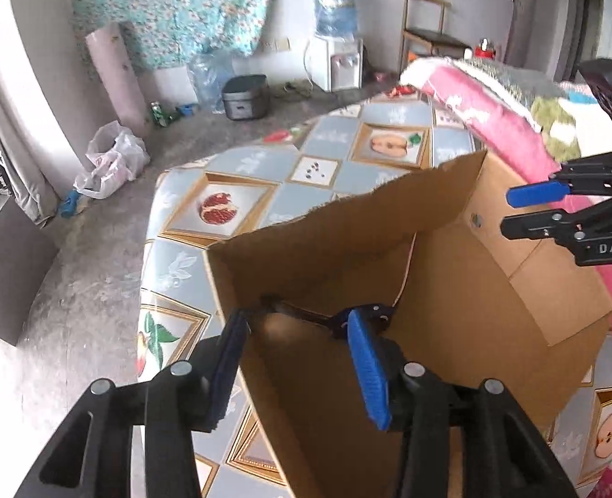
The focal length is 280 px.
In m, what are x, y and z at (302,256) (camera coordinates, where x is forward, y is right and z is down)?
(0.239, -0.003, 0.006)

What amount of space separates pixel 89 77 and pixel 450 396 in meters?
2.04

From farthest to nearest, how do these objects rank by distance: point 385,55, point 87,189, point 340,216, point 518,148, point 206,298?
point 385,55, point 87,189, point 518,148, point 206,298, point 340,216

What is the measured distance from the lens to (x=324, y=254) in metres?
0.25

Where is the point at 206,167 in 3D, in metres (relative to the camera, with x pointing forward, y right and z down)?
(0.429, -0.164, -0.135)

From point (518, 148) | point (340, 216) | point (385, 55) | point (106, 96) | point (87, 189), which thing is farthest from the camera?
point (385, 55)

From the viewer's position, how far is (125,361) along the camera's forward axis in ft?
2.33

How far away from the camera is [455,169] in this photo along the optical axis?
0.823 feet

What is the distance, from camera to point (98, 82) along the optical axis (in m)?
1.15

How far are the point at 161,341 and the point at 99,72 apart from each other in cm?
170.0

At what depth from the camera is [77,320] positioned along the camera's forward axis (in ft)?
2.57

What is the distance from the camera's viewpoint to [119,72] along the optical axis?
3.564 feet

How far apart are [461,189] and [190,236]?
0.34 metres

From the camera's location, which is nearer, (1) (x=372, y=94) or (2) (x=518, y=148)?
(2) (x=518, y=148)

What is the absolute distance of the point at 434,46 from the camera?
1.30 meters

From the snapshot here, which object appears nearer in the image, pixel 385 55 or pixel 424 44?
pixel 424 44

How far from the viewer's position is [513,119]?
0.42 meters

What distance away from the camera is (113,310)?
81.1 cm

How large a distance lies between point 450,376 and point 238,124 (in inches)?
60.98

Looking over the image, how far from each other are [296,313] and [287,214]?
0.501 ft

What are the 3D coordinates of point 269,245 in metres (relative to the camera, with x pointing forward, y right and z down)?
(0.211, -0.028, -0.003)

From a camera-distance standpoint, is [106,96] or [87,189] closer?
[87,189]

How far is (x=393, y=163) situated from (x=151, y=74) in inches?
68.89
